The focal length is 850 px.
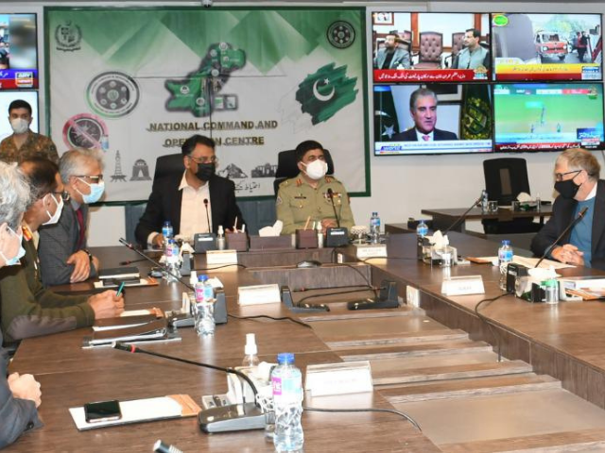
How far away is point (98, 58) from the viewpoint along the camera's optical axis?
769cm

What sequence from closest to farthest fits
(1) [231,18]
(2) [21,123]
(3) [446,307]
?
1. (3) [446,307]
2. (2) [21,123]
3. (1) [231,18]

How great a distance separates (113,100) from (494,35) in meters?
3.64

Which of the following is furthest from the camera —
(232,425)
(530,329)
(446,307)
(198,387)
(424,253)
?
(424,253)

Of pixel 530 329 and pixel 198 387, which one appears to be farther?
pixel 530 329

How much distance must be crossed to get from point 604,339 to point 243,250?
267cm

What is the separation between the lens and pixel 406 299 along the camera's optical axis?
12.0 ft

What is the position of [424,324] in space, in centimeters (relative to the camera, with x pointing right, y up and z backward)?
(46, -37, -324)

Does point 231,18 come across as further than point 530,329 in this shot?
Yes

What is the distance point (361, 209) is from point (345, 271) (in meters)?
4.05

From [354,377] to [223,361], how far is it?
43cm

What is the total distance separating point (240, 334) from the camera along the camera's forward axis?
256cm

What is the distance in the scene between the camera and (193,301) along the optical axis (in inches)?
107

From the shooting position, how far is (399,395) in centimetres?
223

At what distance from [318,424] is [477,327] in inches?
51.6

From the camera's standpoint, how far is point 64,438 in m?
1.63

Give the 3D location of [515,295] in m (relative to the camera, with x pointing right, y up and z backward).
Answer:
(0.79, -0.26, -3.16)

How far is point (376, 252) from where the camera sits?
4445 mm

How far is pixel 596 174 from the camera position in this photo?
4.34m

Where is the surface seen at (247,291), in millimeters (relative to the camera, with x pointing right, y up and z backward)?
(-202, -236, -3112)

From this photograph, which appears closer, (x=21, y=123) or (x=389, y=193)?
(x=21, y=123)

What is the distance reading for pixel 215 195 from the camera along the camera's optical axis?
553cm

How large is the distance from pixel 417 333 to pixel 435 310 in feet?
1.23
